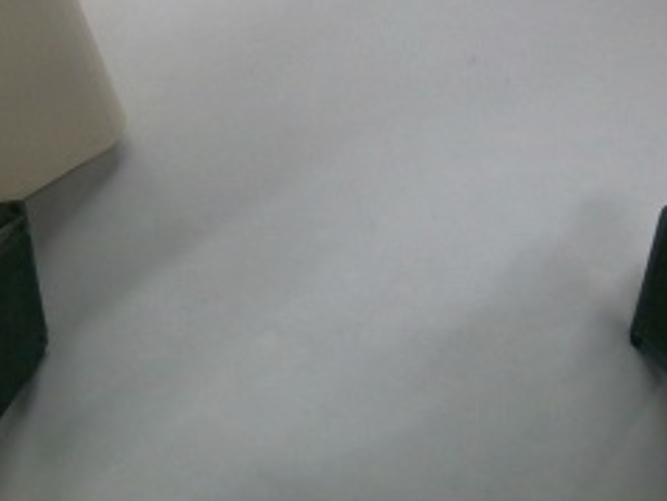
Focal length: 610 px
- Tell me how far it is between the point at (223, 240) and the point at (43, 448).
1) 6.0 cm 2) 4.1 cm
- 2
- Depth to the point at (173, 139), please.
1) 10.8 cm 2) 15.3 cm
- 1
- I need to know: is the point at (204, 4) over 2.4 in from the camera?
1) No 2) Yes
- 2
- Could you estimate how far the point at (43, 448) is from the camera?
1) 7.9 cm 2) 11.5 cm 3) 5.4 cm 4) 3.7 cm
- 1
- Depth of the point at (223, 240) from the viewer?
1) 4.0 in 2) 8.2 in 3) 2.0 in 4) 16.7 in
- 1
